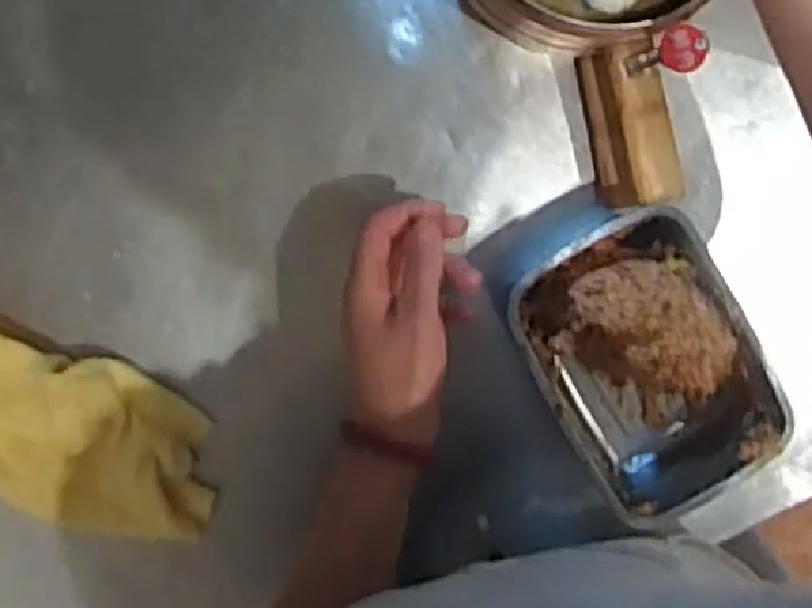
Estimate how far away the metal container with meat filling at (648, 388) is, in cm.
63.5
